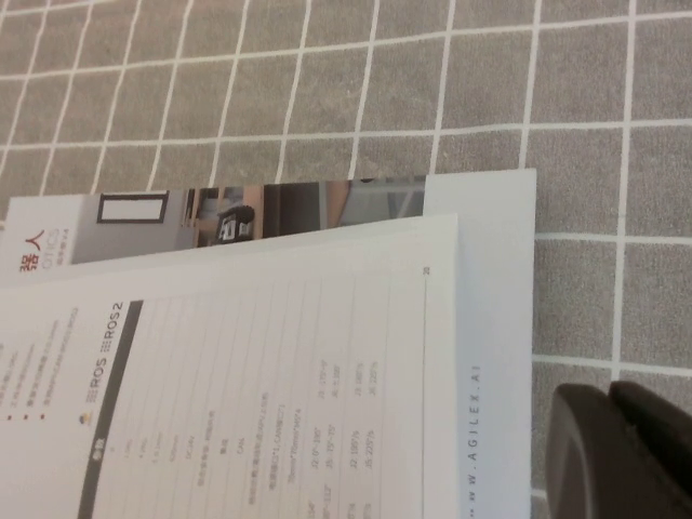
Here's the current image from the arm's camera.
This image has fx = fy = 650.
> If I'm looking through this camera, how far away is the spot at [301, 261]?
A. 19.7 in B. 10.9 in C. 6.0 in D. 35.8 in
B. 10.9 in
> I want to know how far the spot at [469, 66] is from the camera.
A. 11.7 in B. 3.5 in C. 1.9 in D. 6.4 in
A. 11.7 in
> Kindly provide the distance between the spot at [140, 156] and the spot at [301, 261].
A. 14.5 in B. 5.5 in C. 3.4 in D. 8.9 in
B. 5.5 in
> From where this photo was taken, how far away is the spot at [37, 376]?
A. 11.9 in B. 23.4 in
A. 11.9 in
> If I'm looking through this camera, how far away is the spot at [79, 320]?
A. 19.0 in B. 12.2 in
B. 12.2 in
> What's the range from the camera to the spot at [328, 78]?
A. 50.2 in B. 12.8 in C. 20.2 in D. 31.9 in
B. 12.8 in
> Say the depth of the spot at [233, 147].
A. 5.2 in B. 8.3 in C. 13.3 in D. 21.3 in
C. 13.3 in
